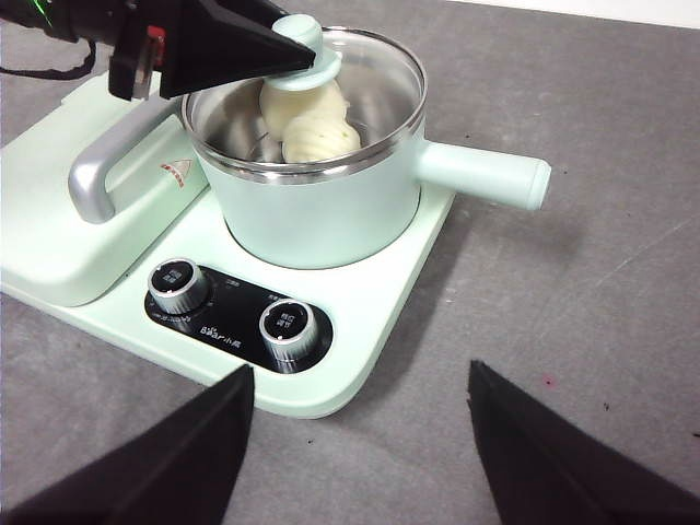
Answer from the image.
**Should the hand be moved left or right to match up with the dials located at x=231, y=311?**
left

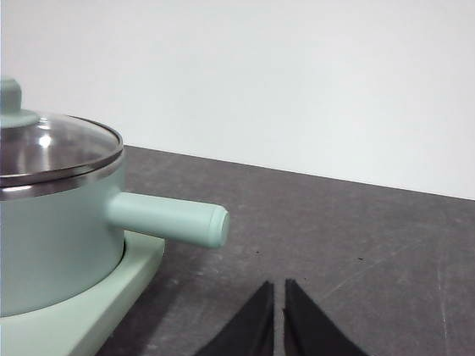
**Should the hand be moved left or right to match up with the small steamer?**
left

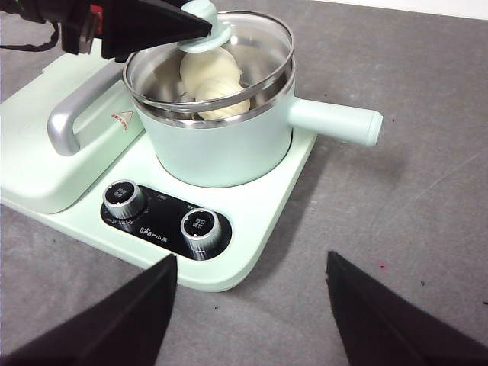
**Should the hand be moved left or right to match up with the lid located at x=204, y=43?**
left

